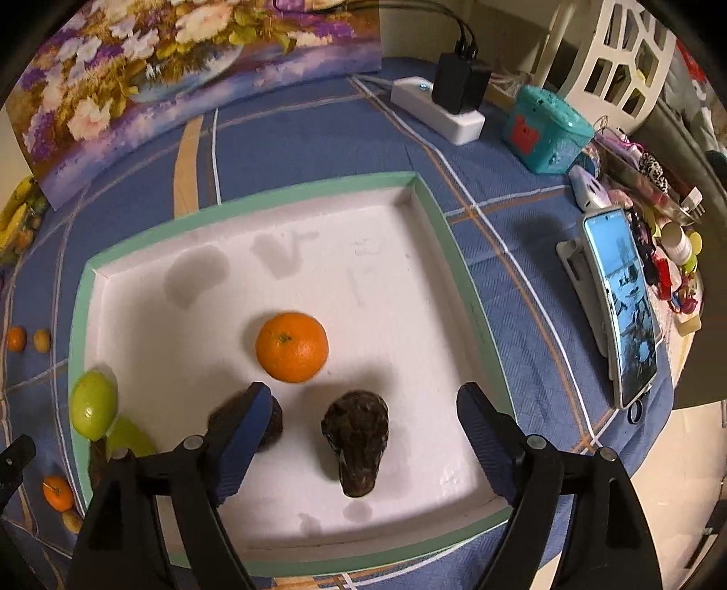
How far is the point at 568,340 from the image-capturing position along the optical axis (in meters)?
0.17

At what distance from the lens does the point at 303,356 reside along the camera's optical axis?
0.430ft

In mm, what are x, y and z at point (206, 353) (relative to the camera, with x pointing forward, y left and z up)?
(157, 100, -27)

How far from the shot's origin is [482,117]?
0.23 meters

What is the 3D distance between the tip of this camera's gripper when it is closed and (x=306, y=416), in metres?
0.04

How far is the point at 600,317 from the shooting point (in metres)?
0.17

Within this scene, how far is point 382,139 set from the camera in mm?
233

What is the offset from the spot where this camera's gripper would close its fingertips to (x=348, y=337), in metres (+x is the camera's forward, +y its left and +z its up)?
(0.035, 0.009, 0.021)

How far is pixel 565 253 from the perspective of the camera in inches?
7.71

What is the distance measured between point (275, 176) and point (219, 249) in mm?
80

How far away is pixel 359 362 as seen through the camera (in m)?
0.16

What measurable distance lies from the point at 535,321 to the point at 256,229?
215 mm

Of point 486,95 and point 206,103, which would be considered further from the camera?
point 486,95

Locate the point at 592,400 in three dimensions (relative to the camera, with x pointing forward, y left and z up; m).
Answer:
(0.152, -0.178, -0.069)

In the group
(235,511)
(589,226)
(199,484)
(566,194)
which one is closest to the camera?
(199,484)

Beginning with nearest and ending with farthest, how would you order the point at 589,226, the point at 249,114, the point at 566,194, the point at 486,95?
the point at 589,226
the point at 566,194
the point at 249,114
the point at 486,95

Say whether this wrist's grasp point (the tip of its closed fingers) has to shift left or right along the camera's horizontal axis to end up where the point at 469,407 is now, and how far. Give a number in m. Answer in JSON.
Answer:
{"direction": "right", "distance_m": 0.039}

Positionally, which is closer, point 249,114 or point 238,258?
point 238,258

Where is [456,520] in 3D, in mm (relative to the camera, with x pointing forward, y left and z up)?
(124, -56, -124)

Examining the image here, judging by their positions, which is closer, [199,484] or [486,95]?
[199,484]

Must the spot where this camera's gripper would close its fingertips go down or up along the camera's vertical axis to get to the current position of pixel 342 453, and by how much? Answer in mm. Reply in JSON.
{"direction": "down", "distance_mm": 27}

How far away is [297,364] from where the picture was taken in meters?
0.13

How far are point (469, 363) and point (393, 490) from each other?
8.9 cm

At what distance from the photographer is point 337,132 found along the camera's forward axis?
23.5 cm

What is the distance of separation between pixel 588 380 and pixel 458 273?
139 millimetres

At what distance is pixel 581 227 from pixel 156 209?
35.7cm

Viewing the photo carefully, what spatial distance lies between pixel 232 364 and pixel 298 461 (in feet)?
0.23
